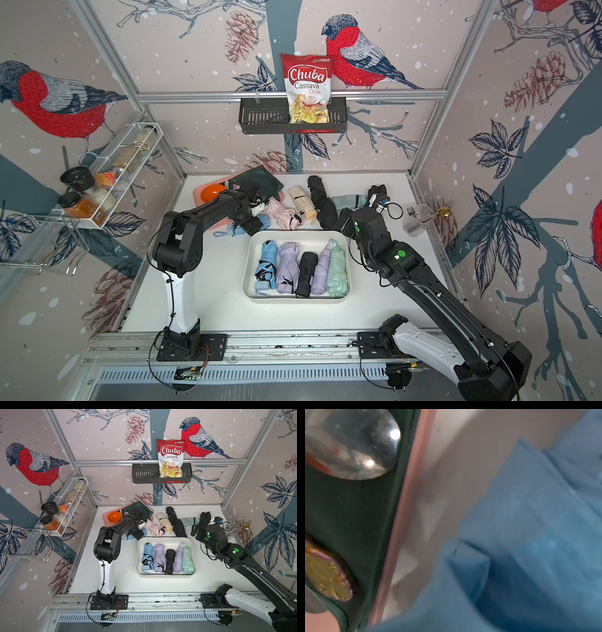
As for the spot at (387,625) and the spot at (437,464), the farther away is the spot at (437,464).
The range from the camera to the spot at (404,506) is 10.6 cm.
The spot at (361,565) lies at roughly 13.1 cm from the camera.
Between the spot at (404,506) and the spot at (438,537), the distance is 2.2 cm.
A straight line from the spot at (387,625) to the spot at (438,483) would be 5.5 cm long.
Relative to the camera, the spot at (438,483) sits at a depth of 10.3 cm.
